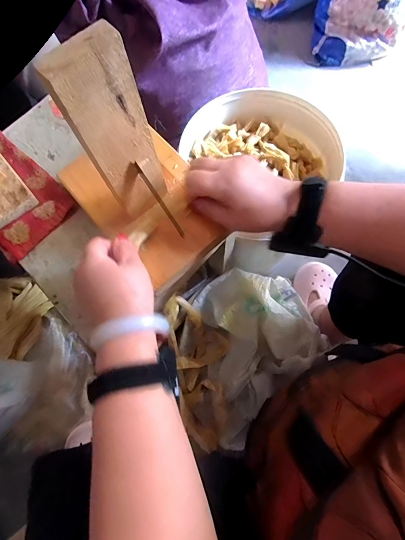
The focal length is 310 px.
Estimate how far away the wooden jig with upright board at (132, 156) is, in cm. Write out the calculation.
Opposite edges: (56, 48), (180, 278)
True size: about 25.0 cm
Apparent size = sqrt((180 - 56)^2 + (278 - 48)^2) = 261 px
Depth = focal length * true size / apparent size = 310 * 25.0 / 261 = 29.7 cm
